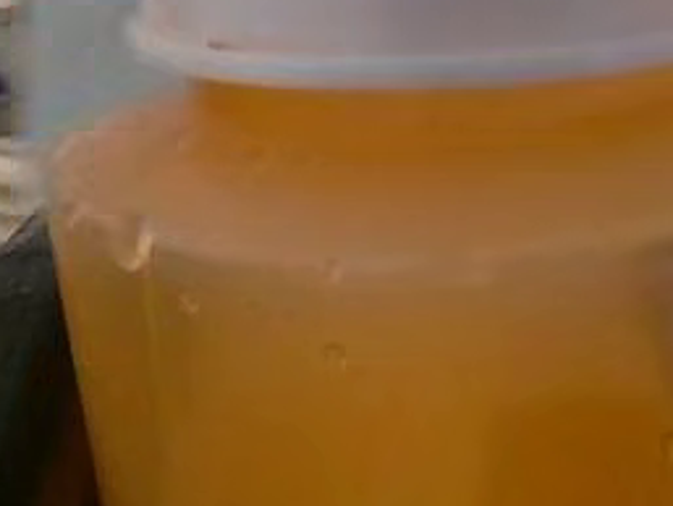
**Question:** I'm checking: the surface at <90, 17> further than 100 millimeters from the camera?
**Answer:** Yes

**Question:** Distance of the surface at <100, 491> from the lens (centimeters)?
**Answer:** 7.0 centimeters

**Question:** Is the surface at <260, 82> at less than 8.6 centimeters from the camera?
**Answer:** Yes

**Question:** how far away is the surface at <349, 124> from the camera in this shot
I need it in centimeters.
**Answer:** 6.0 centimeters

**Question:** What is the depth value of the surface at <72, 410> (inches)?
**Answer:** 2.6 inches

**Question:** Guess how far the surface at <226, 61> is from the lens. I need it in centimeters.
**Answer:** 6.1 centimeters

